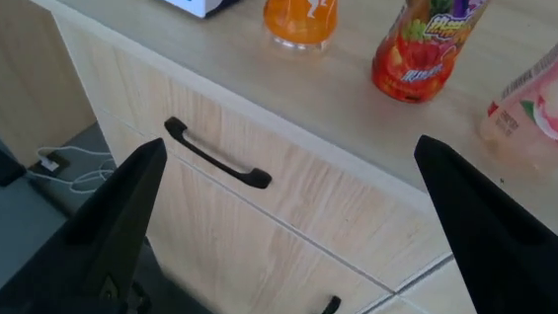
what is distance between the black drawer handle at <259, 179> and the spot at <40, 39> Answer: 115.3 cm
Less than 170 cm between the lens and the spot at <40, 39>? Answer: Yes
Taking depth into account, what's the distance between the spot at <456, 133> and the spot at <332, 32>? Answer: 14.3 cm
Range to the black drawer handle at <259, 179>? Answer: 31.0 cm
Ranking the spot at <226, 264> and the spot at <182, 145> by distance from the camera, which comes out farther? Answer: The spot at <226, 264>
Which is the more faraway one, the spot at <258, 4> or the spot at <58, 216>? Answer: The spot at <58, 216>
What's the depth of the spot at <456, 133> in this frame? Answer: 26.9 cm
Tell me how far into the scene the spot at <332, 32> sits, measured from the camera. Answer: 30.8 cm
